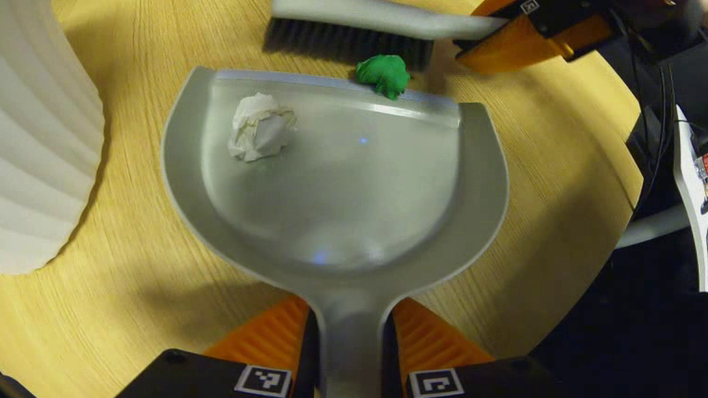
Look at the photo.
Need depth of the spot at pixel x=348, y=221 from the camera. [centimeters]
The spot at pixel x=348, y=221 is at a depth of 17.3 cm.
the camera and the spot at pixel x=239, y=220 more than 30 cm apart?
No
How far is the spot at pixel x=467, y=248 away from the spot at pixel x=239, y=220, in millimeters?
Measured point to point, the spot at pixel x=467, y=248 and the spot at pixel x=239, y=220 are 128 mm apart.
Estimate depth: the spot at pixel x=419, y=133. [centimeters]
Seen from the camera, the spot at pixel x=419, y=133 lies at a depth of 19.8 cm.
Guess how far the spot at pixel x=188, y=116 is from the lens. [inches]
The spot at pixel x=188, y=116 appears at a camera distance of 5.8 in.
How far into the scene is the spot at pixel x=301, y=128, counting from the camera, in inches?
The range from the camera to the spot at pixel x=301, y=128 is 7.2 in.
